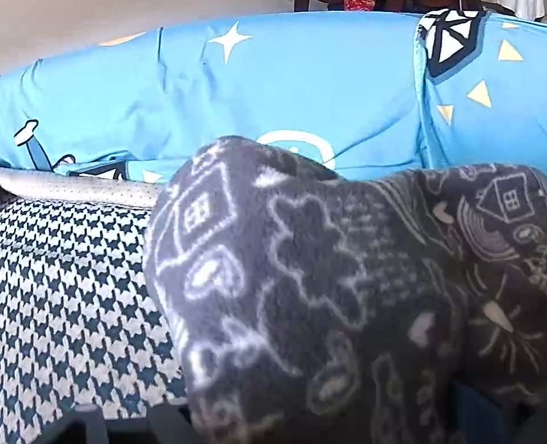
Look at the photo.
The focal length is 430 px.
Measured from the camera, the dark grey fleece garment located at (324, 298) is 4.1 inches away.
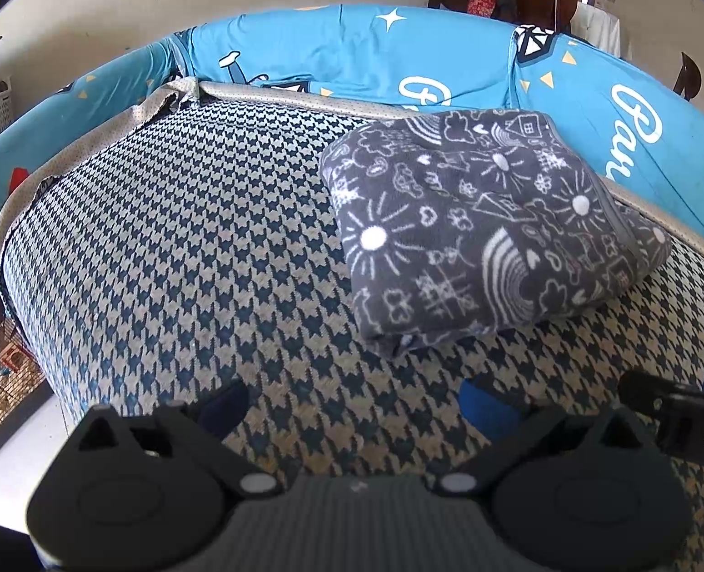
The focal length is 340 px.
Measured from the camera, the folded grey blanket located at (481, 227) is 8.1 inches away.
